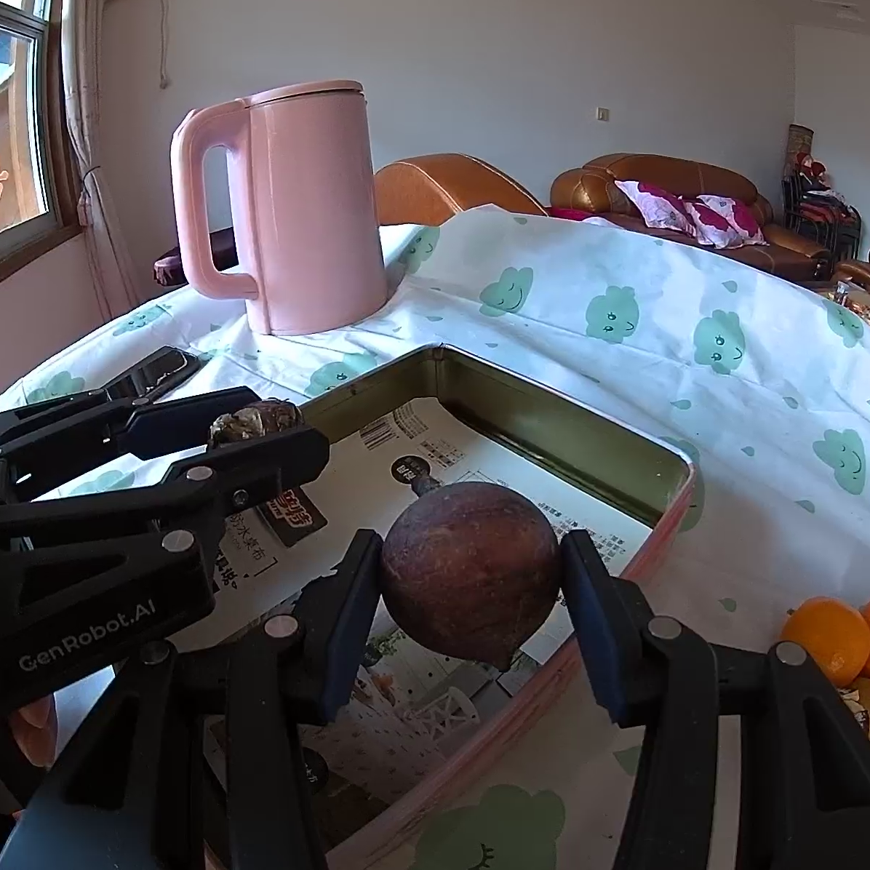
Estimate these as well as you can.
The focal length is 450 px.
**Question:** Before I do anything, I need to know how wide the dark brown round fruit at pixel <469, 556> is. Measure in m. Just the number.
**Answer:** 0.043

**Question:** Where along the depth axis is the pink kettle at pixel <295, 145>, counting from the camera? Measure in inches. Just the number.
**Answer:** 10.8

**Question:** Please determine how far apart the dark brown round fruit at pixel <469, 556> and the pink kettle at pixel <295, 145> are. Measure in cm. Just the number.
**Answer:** 33.1

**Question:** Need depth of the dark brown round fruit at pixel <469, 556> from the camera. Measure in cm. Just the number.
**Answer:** 9.6

